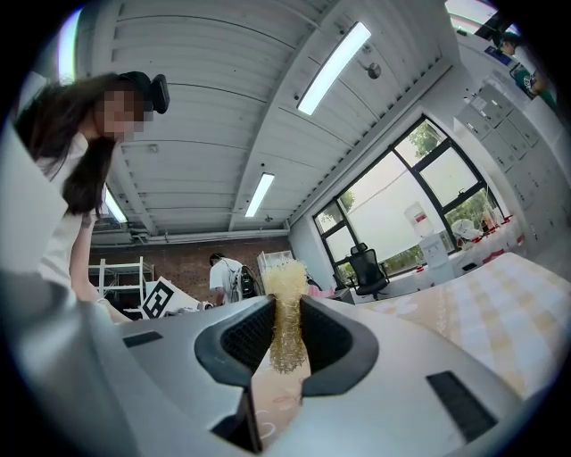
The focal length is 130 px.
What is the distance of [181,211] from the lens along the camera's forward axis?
253.0cm

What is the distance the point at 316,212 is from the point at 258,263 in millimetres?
2241

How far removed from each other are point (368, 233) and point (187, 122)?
3723 mm

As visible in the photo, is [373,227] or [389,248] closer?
[389,248]

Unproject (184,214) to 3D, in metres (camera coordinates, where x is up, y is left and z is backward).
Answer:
(0.361, 2.389, -2.647)

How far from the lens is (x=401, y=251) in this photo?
6.971 feet

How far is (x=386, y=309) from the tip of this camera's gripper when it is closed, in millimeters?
463

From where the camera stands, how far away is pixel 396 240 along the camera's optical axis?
7.269 feet

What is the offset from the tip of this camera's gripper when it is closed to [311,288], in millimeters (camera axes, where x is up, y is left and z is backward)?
(-207, -113, -459)

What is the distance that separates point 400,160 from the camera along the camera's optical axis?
6.463 ft

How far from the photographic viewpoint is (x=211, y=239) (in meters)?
3.223

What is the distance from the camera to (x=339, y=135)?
206.0 centimetres

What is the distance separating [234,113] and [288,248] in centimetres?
379.4

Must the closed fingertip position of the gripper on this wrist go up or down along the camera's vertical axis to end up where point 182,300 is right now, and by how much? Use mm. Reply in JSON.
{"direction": "down", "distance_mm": 45}

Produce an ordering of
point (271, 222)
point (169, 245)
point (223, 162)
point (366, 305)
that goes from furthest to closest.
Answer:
1. point (271, 222)
2. point (169, 245)
3. point (223, 162)
4. point (366, 305)

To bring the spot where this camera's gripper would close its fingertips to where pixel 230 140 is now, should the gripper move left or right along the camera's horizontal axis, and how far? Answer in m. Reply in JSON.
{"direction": "left", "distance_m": 0.833}

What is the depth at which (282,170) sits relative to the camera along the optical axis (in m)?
2.534

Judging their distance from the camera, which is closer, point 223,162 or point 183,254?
point 223,162

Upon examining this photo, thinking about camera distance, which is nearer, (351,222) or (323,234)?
(351,222)

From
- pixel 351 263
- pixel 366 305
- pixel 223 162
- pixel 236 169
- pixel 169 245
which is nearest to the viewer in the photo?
pixel 366 305

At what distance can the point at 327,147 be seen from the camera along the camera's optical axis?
228.3 cm

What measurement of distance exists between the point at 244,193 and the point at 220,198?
536mm

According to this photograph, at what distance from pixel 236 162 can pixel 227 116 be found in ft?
2.509

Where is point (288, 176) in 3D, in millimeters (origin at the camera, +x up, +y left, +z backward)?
(1142, -16, -2725)

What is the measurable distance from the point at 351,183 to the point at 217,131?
2.922m

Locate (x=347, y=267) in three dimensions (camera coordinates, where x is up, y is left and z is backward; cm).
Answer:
(-93.9, -151.0, -318.5)

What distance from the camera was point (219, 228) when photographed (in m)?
3.635
